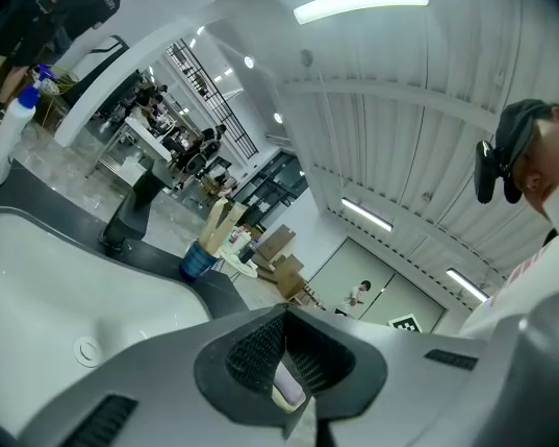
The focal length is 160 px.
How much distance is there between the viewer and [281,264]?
15.587 ft

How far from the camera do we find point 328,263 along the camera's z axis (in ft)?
14.699

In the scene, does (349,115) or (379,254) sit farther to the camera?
(379,254)

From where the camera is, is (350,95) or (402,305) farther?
(402,305)

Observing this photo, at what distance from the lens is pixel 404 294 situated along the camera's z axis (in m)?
3.236

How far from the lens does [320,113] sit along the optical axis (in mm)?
2205

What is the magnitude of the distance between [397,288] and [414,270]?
675 mm

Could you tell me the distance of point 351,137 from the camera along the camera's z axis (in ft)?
7.024

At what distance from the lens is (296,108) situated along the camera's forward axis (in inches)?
96.79

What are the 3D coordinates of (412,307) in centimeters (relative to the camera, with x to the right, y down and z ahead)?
(342.0, 214.6, 297.3)

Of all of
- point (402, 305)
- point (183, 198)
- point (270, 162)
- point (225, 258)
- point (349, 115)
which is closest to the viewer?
point (225, 258)

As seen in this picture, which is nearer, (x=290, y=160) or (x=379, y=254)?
(x=379, y=254)

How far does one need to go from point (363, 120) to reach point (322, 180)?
215.8 cm

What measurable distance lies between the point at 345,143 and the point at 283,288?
3658 millimetres

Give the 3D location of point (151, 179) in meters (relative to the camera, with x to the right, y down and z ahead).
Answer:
(-0.203, -0.071, 0.207)

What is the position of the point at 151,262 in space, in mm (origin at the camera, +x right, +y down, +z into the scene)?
(-285, 83, 289)

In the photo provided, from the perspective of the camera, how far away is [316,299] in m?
4.015

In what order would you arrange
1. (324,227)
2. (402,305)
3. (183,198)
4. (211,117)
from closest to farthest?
1. (183,198)
2. (402,305)
3. (324,227)
4. (211,117)

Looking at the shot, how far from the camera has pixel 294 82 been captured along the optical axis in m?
1.950

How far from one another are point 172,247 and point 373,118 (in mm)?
3020

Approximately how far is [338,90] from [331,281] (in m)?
4.294

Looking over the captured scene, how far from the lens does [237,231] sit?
1185 millimetres

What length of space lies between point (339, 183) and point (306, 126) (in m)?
1.397
